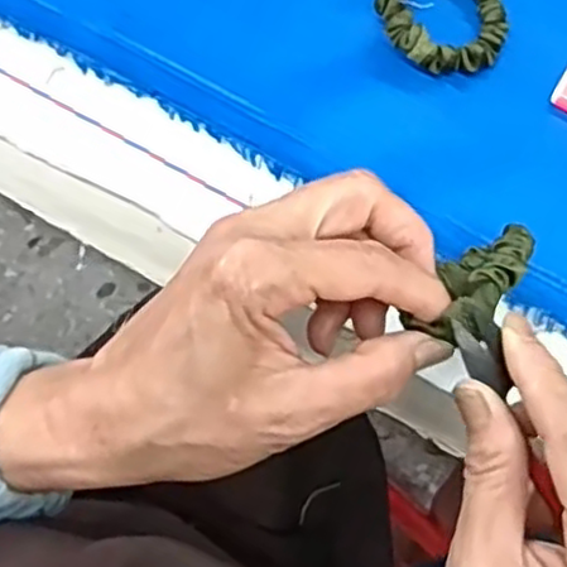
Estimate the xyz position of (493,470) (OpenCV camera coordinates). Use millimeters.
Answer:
(65, 57, 258)

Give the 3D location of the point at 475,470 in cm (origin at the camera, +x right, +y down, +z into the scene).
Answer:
(6.1, 5.8, 26.1)

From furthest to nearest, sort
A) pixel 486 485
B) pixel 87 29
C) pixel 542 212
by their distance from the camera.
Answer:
pixel 87 29, pixel 542 212, pixel 486 485

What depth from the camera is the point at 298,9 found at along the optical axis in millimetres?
406

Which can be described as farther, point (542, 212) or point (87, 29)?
point (87, 29)

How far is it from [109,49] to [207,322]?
0.211 metres

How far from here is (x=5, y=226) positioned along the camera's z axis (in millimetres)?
1250

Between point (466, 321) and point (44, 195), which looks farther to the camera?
point (44, 195)

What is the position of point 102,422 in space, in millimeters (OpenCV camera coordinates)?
(-54, 41, 276)

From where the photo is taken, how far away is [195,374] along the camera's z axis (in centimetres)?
26.0

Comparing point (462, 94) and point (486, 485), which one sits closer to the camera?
point (486, 485)

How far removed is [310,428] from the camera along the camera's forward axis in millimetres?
266

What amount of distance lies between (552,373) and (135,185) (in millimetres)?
221

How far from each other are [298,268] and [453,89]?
17.8 centimetres

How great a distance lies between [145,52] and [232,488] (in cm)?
27.8

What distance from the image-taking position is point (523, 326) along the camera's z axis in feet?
0.872

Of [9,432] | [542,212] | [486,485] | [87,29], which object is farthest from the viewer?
[87,29]

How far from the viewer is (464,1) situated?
0.396 m

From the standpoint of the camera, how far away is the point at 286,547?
1.845ft

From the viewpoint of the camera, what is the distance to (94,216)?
15.76 inches

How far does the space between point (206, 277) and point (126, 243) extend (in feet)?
0.499

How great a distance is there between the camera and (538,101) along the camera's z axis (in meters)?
0.380

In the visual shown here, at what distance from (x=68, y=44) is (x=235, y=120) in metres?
0.092
